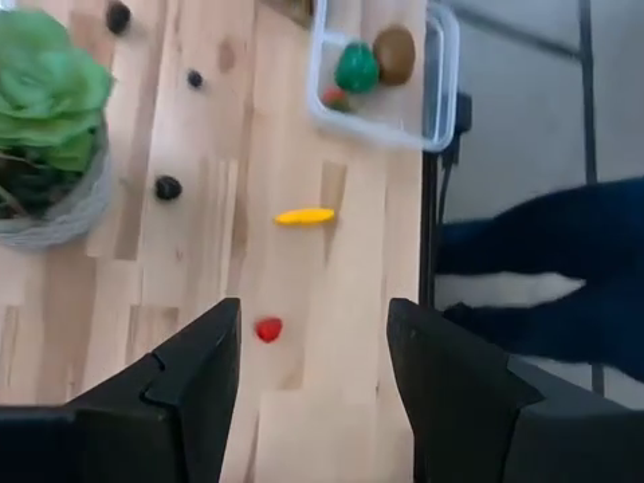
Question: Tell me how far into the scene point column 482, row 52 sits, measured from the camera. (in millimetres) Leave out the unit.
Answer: 1838

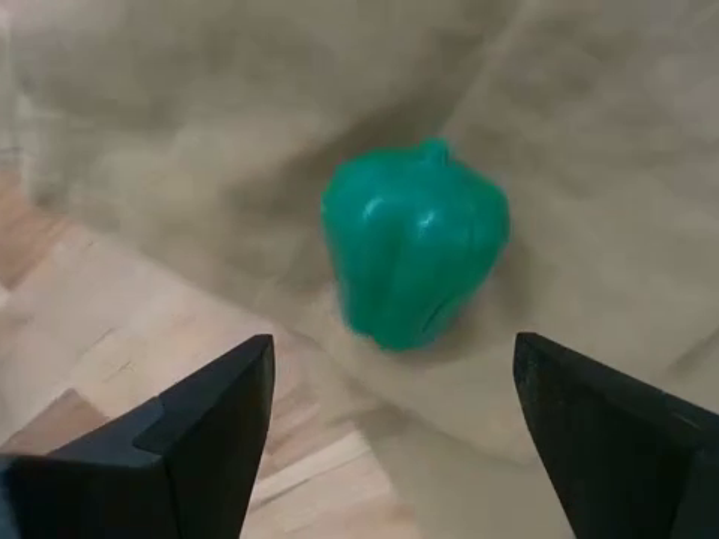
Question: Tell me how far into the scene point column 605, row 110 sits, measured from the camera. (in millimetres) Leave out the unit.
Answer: 125

